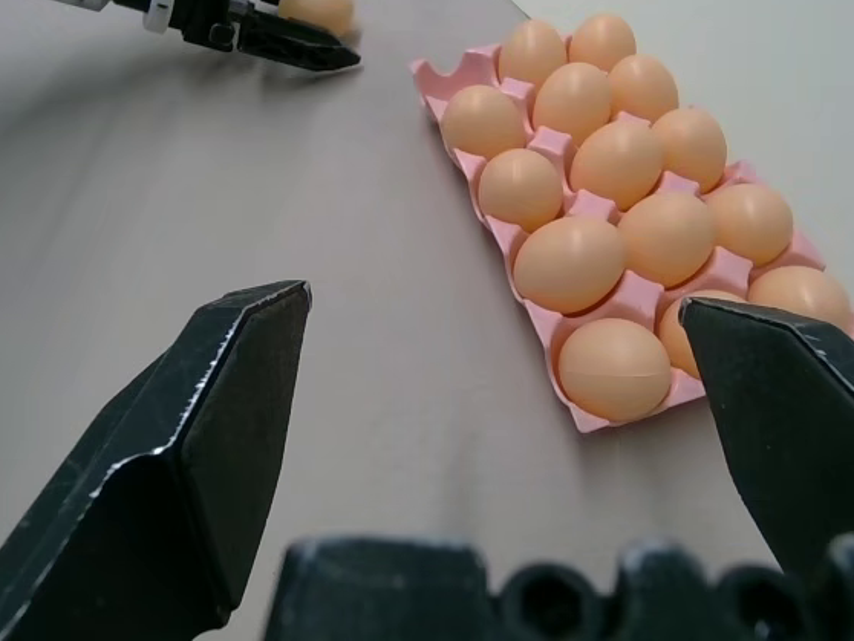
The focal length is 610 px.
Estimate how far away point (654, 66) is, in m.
0.319
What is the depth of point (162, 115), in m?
0.354
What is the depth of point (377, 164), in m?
0.339
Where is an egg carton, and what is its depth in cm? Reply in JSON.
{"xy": [637, 300], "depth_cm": 24.2}
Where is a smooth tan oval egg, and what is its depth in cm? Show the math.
Location: (617, 165)
Endpoints: (581, 146), (658, 178)
Apparent size = √((658 - 581)² + (178 - 146)²) = 83 px
True size ≈ 3.8 cm
Depth = focal length × true size / apparent size = 610 × 3.8 / 83 = 27.9 cm
